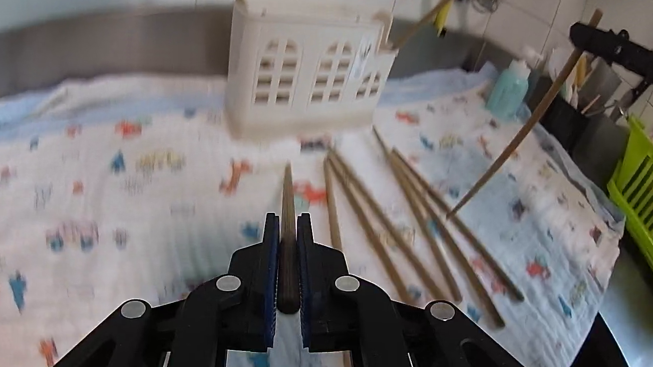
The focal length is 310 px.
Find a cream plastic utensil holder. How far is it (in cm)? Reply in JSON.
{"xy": [309, 68], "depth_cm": 30.2}
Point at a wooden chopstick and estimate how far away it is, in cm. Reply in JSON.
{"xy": [412, 171], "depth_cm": 33.9}
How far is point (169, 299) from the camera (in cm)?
18.5
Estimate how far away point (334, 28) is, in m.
0.279
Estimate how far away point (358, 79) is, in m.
0.338
